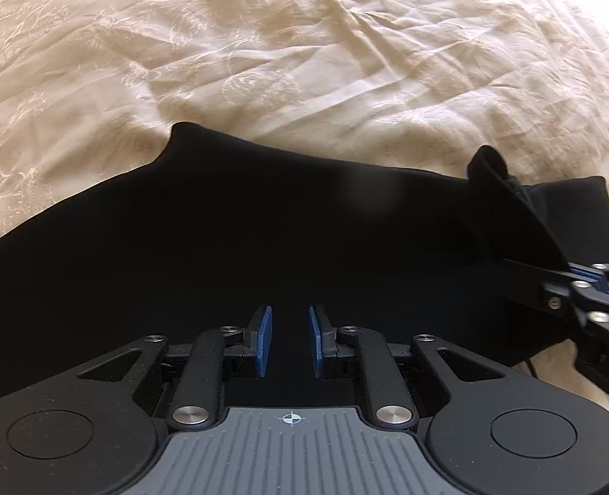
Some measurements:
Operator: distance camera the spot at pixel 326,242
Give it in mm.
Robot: Relative to the camera, the spot at pixel 326,242 sits at a depth of 202 millimetres.
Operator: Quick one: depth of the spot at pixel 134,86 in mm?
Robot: The camera is separated from the spot at pixel 134,86 by 230 millimetres.
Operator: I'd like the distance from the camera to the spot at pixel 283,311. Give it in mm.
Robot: The camera sees the spot at pixel 283,311 at a depth of 191 millimetres.
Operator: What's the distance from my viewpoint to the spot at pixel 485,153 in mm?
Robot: Relative to the camera, the spot at pixel 485,153 sits at a depth of 134 millimetres.
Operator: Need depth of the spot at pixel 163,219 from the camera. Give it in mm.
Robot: The z-distance from the camera to the spot at pixel 163,219 is 195 millimetres.
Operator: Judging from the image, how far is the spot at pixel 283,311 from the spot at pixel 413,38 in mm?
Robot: Between the spot at pixel 283,311 and the spot at pixel 413,38, the distance is 279 millimetres.
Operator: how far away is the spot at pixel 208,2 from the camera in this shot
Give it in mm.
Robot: The camera depth at the spot at pixel 208,2 is 258 millimetres.
